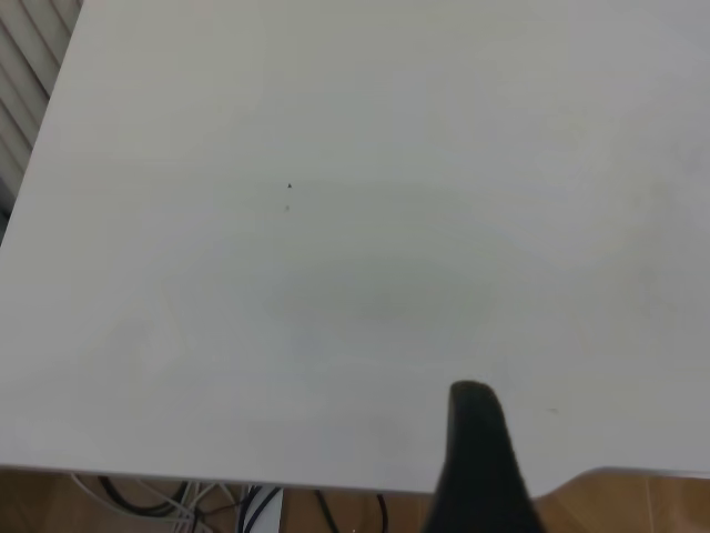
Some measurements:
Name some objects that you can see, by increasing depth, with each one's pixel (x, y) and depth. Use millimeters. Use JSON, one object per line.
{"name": "white radiator", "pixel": [34, 34], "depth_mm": 682}
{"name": "black cable", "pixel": [164, 509], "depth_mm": 1294}

